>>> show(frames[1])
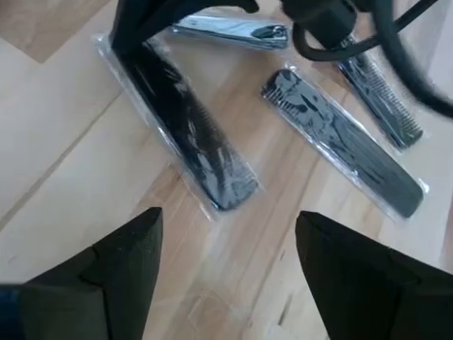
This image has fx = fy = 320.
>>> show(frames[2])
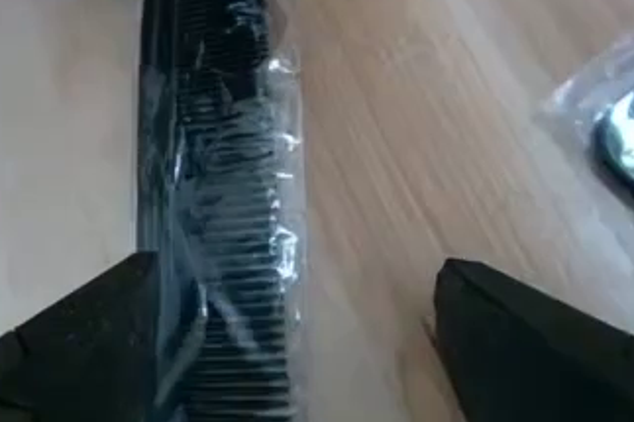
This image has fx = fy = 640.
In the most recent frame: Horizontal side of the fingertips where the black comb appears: left
